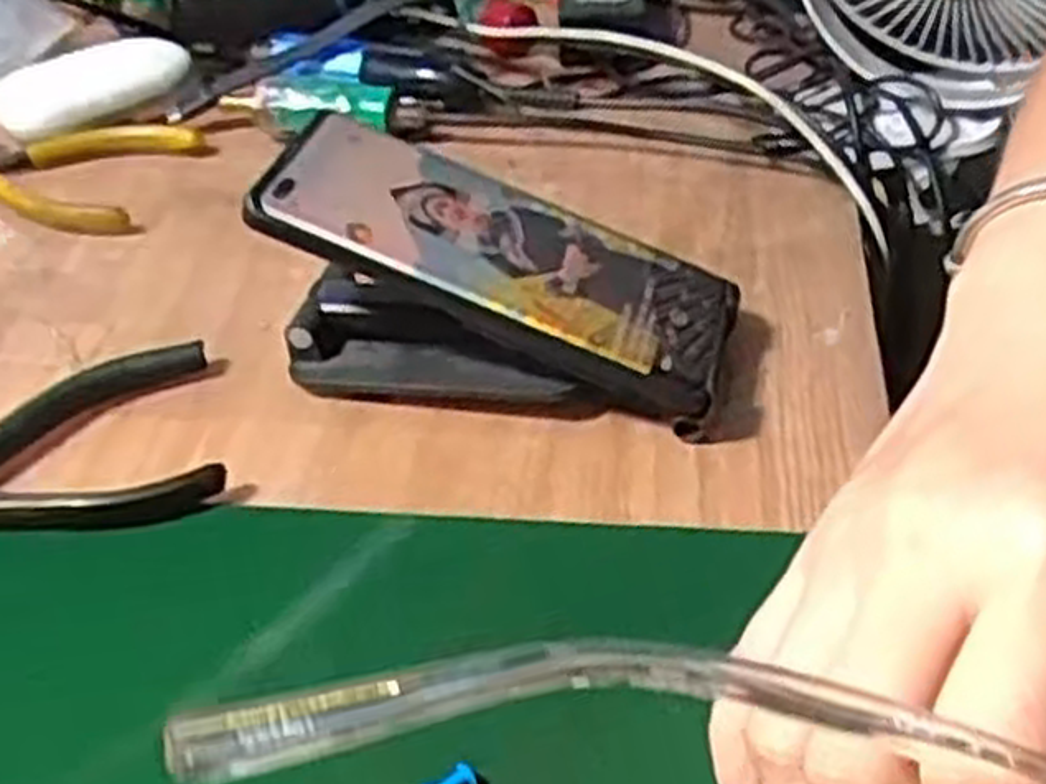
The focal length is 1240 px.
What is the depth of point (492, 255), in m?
0.416
